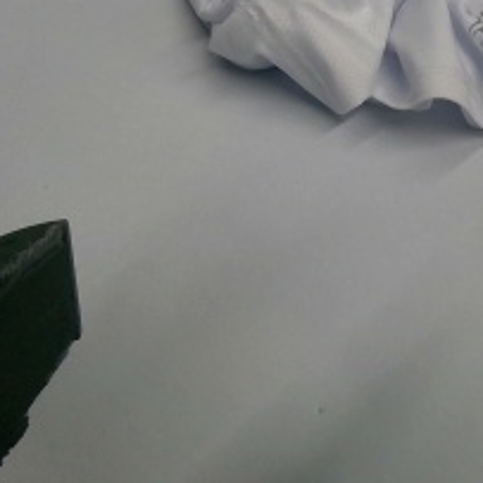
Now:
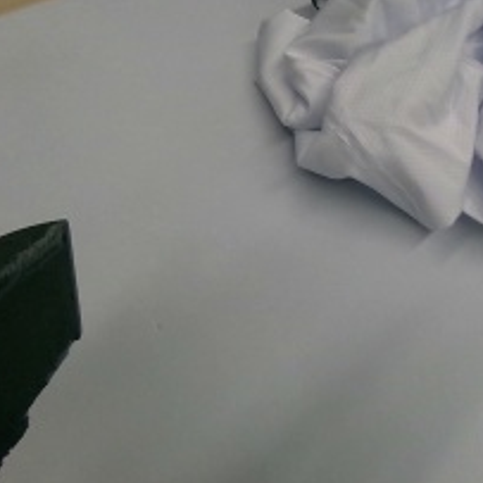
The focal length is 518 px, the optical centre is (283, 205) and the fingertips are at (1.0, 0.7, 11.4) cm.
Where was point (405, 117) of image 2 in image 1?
out of view
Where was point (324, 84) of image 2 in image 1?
out of view
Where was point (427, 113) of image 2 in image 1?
out of view
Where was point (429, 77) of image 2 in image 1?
out of view
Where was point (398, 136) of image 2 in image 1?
[307, 12]
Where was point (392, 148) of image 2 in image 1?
[300, 23]
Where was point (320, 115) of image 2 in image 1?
out of view
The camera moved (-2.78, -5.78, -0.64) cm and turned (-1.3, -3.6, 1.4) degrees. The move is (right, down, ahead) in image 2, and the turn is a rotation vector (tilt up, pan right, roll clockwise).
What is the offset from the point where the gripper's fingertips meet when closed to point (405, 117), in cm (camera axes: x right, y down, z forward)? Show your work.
In image 1: out of view, so can't triangulate
Estimated depth ≈ 22.9 cm
Right of the camera = (x - centre x) × depth / focal length = (405 - 283) × 22.9 / 518 = 5.4 cm
Down from the camera = (y - centre y) × depth / focal length = (117 - 205) × 22.9 / 518 = -3.9 cm
Offset = (right, down, depth) - fingertips = (5.4, -3.9, 22.9) - (1.0, 0.7, 11.4) = (4.4, -4.6, 11.5) cm
Is that point where the fingertips would close? no
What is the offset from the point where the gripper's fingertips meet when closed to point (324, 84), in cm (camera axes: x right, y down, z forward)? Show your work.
In image 1: out of view, so can't triangulate
Estimated depth ≈ 26.2 cm
Right of the camera = (x - centre x) × depth / focal length = (324 - 283) × 26.2 / 518 = 2.1 cm
Down from the camera = (y - centre y) × depth / focal length = (84 - 205) × 26.2 / 518 = -6.1 cm
Offset = (right, down, depth) - fingertips = (2.1, -6.1, 26.2) - (1.0, 0.7, 11.4) = (1.1, -6.8, 14.8) cm
Is that point where the fingertips would close? no
